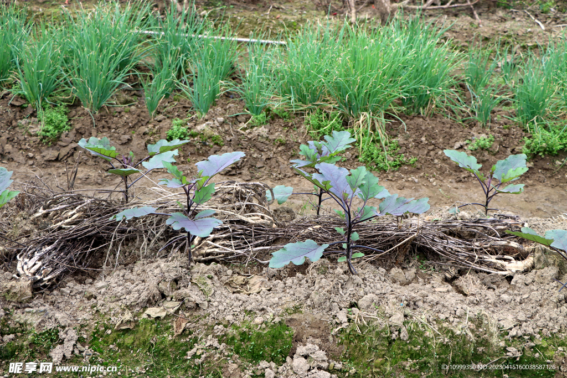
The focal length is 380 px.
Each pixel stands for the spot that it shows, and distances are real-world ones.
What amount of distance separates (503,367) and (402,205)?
630 mm

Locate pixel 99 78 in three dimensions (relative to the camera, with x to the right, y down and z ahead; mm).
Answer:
(-1378, -829, 2879)

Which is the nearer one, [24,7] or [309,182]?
[309,182]

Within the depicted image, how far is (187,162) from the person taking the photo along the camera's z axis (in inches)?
112

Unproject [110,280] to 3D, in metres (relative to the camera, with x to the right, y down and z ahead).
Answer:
(-0.67, 0.35, 1.48)

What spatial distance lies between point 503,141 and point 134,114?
2938 millimetres

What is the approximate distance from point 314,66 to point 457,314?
2147 mm

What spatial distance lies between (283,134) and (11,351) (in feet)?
7.10

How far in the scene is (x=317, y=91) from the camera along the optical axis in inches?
119

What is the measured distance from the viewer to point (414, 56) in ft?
9.87

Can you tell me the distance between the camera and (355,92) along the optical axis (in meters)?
2.87

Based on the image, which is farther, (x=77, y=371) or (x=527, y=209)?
(x=527, y=209)

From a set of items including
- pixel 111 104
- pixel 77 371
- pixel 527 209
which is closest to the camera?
pixel 77 371

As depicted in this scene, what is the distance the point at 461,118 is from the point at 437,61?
1.68 ft

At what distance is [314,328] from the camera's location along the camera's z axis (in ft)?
4.45

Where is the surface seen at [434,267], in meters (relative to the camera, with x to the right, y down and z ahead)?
(0.64, 0.33, 1.62)

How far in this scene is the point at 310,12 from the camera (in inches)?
178

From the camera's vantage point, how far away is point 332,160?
1.62 metres

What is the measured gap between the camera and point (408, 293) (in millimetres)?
1423

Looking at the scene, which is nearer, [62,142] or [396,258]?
[396,258]

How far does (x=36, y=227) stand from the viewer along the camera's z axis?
66.4 inches

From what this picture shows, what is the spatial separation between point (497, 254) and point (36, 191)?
218 centimetres

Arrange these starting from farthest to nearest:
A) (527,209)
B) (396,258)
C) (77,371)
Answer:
(527,209)
(396,258)
(77,371)
